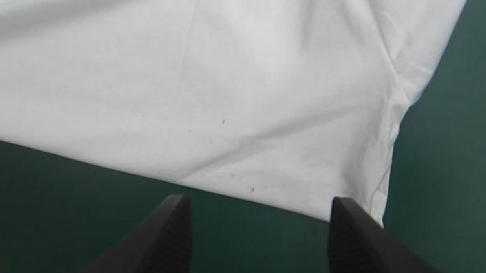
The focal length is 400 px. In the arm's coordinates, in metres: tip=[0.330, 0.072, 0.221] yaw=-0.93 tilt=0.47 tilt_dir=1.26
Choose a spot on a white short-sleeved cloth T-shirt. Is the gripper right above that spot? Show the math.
White short-sleeved cloth T-shirt: at (253, 72)
Going straight down, the gripper lands at: (318, 174)
Gap right in the picture: about -0.043 m
Gap up in the picture: about 0.066 m
Picture right, in the arm's axes = (cos(yaw), sin(yaw)) = (cos(-0.93), sin(-0.93)) = (0.598, -0.802)
Picture up, in the arm's axes = (-sin(yaw), cos(yaw)) = (0.802, 0.598)
Move = gap right * picture right + gap up * picture up = -0.043 * (0.598, -0.802) + 0.066 * (0.802, 0.598) = (0.027, 0.074) m
Target = tip + move = (0.330, 0.072) + (0.027, 0.074) = (0.357, 0.146) m
Distance to move = sqrt(0.027^2 + 0.074^2) = 0.079 m
Lined up (within 0.02 m)? 0.079 >= 0.02, so no
